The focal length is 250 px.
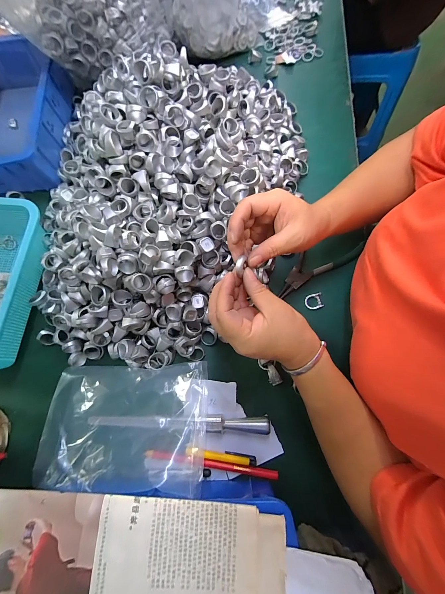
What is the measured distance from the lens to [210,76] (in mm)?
375

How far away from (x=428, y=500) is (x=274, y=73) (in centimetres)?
65.5

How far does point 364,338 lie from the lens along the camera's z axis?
271 millimetres

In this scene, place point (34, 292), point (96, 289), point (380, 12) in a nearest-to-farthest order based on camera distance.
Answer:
point (96, 289)
point (34, 292)
point (380, 12)

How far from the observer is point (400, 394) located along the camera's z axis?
0.204m

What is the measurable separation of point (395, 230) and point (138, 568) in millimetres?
391

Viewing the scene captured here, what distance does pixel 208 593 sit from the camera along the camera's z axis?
0.204m

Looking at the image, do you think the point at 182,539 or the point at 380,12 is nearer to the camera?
the point at 182,539

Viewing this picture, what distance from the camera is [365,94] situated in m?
1.147

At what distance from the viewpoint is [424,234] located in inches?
8.80

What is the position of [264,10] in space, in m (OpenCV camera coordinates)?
(0.087, -0.601, 0.522)

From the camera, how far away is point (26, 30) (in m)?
0.537

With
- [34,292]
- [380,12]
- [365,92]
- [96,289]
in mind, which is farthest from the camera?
[365,92]

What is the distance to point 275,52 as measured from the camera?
49.4 centimetres

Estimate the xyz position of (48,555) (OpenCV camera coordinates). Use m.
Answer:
(-0.145, 0.216, 0.208)

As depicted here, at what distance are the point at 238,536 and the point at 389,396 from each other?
176mm

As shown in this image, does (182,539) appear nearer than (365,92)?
Yes

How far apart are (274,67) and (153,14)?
0.746ft

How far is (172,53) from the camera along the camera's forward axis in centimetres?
37.5

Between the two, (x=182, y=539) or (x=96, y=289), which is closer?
(x=182, y=539)

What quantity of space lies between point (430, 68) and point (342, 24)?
118.2cm

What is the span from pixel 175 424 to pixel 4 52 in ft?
2.406

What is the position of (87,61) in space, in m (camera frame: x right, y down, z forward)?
(-0.225, -0.392, 0.415)
